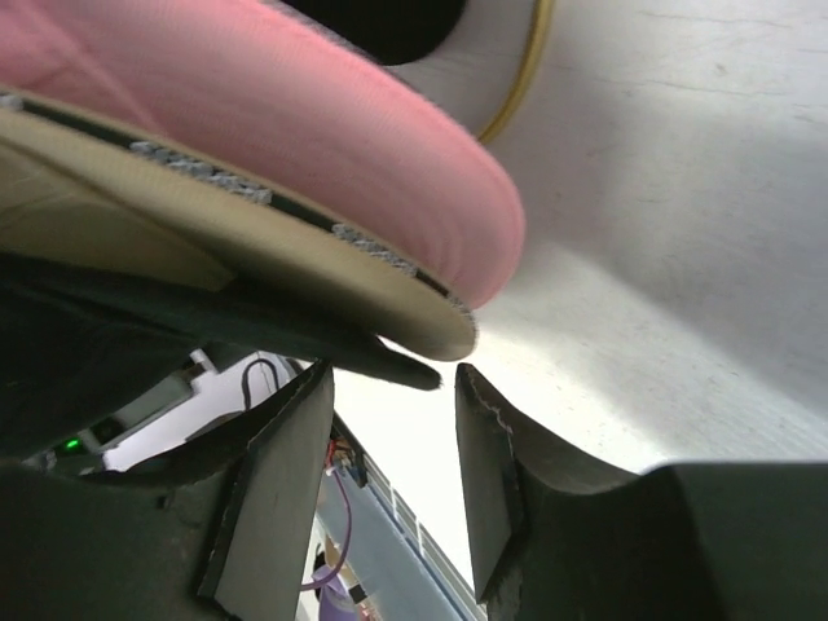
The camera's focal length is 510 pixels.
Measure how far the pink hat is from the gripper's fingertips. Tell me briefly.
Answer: Straight-line range from the fingertips to the pink hat: 8.9cm.
